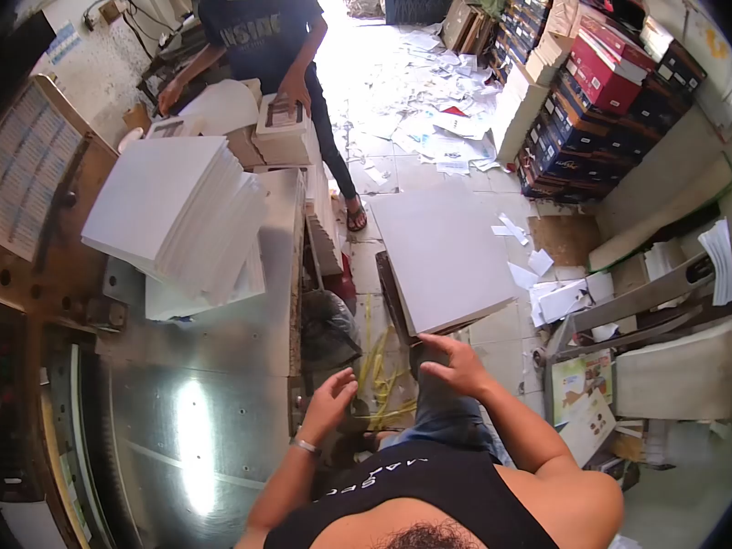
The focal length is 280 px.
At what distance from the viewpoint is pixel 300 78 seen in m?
0.69

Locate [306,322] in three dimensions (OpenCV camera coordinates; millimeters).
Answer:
(-228, 184, 1063)

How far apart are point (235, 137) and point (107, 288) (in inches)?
21.17

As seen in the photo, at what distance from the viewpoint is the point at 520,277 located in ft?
4.31

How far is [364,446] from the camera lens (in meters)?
1.10

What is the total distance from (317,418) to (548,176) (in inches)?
58.07

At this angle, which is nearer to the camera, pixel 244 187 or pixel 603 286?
pixel 244 187

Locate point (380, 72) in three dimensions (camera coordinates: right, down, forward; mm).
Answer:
(118, -1469, 1674)

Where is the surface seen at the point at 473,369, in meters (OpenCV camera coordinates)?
(0.184, 0.163, 0.443)

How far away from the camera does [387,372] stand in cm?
123.1

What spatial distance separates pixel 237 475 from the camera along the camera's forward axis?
456mm

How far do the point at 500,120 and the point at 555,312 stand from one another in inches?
45.21

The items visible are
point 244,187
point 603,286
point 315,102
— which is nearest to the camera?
point 244,187

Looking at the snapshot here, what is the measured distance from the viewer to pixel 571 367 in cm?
98.3

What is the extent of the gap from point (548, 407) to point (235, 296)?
1.32 m

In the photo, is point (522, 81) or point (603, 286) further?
point (603, 286)

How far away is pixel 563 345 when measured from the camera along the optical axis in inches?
40.95

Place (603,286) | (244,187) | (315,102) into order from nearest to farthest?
(244,187)
(315,102)
(603,286)

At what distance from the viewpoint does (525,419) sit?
34.5cm

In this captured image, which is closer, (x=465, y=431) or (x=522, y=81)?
(x=465, y=431)

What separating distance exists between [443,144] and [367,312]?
1083 millimetres

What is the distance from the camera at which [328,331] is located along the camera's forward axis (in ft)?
3.55

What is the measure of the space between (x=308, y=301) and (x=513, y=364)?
3.231ft
